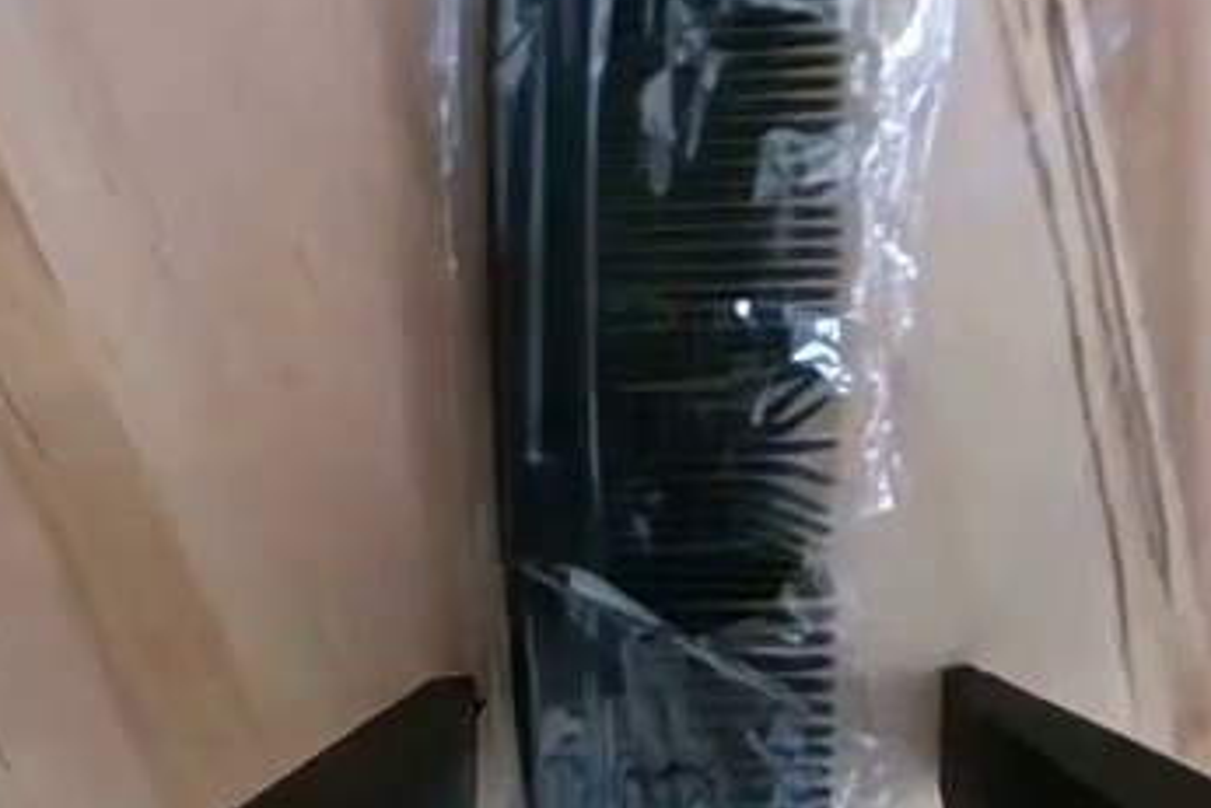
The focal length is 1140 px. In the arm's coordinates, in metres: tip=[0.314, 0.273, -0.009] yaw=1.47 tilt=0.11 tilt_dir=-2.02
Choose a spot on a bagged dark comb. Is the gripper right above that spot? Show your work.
Bagged dark comb: pixel (673, 50)
Where the gripper would land: (728, 713)
Gap right in the picture ≈ -0.005 m
Gap up in the picture ≈ 0.059 m
Picture right, in the arm's axes = (cos(yaw), sin(yaw)) = (cos(1.47), sin(1.47)) = (0.101, 0.995)
Picture up, in the arm's axes = (-sin(yaw), cos(yaw)) = (-0.995, 0.101)
Move = gap right · picture right + gap up · picture up = -0.005 · (0.101, 0.995) + 0.059 · (-0.995, 0.101) = (-0.059, 0.001) m
New position = tip + move = (0.314, 0.273) + (-0.059, 0.001) = (0.255, 0.274) m
Distance to move = √((-0.059)² + 0.001²) = 0.059 m
Lined up (within 0.02 m)? 0.059 ≥ 0.02, so no
